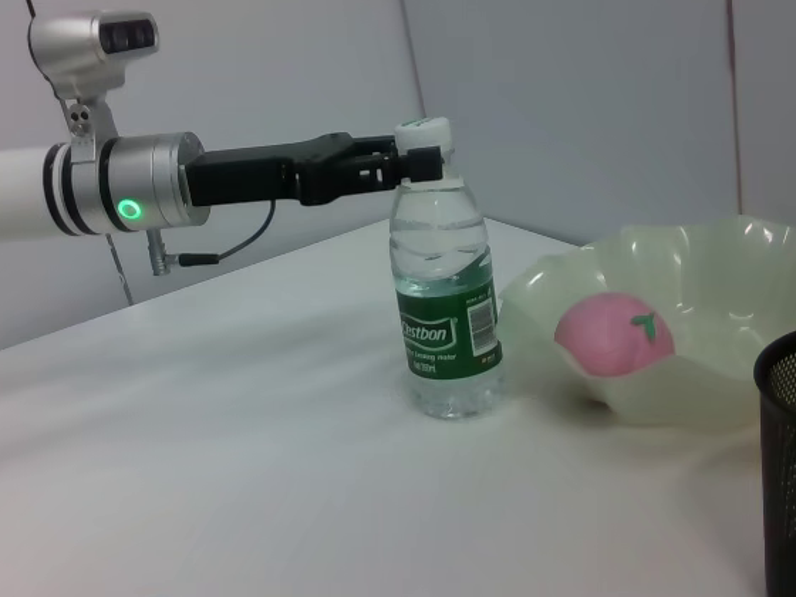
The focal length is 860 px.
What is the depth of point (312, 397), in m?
0.607
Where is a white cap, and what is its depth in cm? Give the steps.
Position in the image: (421, 127)
Opposite edges: (396, 143), (450, 138)
Size in the image = sqrt((450 - 396)^2 + (143 - 138)^2) = 54 px
Real size: about 3.0 cm
Depth = focal length * real size / size in the image = 860 * 3.0 / 54 = 47.8 cm
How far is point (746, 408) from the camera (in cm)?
44.1
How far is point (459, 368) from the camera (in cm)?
52.2
